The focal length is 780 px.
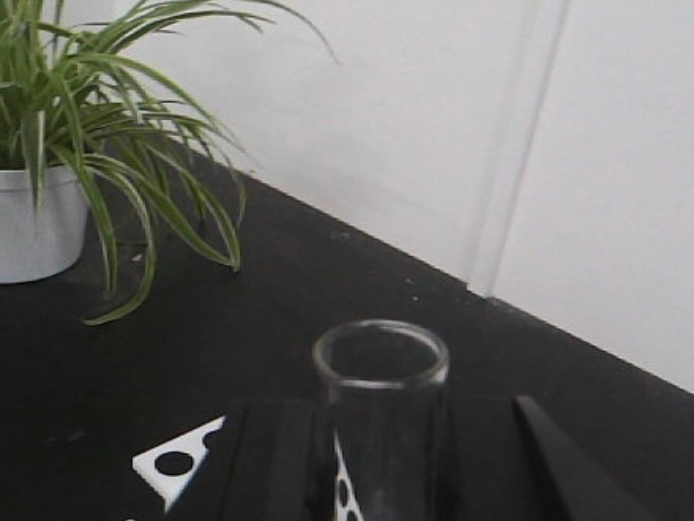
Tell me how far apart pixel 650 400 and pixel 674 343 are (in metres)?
0.07

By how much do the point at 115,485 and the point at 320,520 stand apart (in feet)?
1.72

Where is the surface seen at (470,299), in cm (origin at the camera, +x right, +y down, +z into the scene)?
(14.4, 4.5, 90.3)

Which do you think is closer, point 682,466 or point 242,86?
point 682,466

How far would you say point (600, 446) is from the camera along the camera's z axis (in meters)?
0.69

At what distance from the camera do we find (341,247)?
972mm

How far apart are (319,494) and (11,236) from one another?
0.73m

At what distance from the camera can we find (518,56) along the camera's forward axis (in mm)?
810

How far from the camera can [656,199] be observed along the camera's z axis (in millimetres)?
758

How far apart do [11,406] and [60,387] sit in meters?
0.04

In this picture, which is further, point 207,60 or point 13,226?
point 207,60

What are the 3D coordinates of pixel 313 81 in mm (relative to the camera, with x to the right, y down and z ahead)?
(-44, -232, 1005)

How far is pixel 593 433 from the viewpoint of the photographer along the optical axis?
0.71 m

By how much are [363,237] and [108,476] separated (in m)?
0.50

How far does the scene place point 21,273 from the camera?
789 millimetres

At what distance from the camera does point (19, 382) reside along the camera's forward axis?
0.66 metres

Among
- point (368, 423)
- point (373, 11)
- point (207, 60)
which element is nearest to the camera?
point (368, 423)

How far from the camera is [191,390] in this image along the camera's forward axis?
68.5 cm

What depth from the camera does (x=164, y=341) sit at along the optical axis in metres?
0.74

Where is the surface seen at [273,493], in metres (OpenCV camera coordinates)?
(-0.009, 0.028, 0.096)

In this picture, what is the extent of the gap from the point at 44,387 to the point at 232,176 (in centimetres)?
51.2

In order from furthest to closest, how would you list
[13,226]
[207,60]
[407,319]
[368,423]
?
[207,60] > [407,319] > [13,226] > [368,423]
